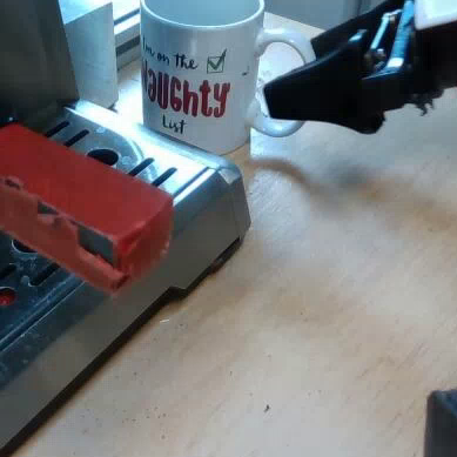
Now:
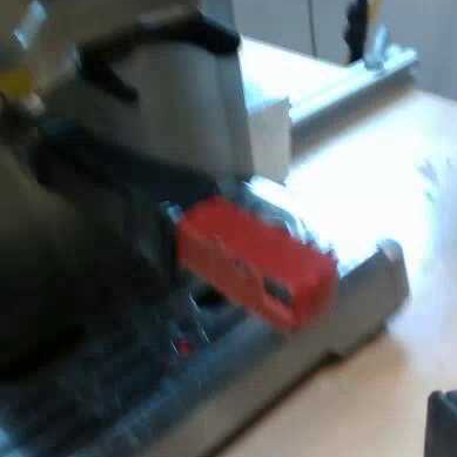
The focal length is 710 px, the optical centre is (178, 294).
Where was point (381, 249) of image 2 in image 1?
[217, 170]
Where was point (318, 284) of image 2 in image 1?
[149, 231]
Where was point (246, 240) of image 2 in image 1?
[52, 180]
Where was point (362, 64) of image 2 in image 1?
out of view
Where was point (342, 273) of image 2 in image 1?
[178, 199]
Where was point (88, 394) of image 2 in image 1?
out of view
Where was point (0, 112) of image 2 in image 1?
out of view
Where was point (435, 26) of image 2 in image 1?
out of view
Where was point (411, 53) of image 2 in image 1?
out of view
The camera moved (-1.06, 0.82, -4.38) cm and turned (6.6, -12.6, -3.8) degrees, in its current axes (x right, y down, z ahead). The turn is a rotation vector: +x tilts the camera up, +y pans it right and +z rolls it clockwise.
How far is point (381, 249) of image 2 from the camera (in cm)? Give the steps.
Same point in image 1: (217, 170)
Lens distortion: small
Corrected for the turn = (217, 170) rotated by (-6.6, 12.6, 3.8) degrees = (382, 258)
Parallax in y = 258 - 249 = 9 px, too small to triangulate
Depth by eye ≈ 42.8 cm
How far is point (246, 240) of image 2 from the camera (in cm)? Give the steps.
Same point in image 1: (52, 180)
Lens distortion: small
Corrected for the turn = (52, 180) rotated by (-6.6, 12.6, 3.8) degrees = (215, 261)
Parallax in x = 215 - 246 = -31 px
Pixels from centre = 215 - 178 = 37 px
Depth = (focal length · move right - pixels from centre · move ahead) / parallax = (710 · (-1.06) - 37 · (-4.38)) / (-31) = (-752.6 - (-162.06)) / (-31) = -590.54 / (-31) = 19.0 cm
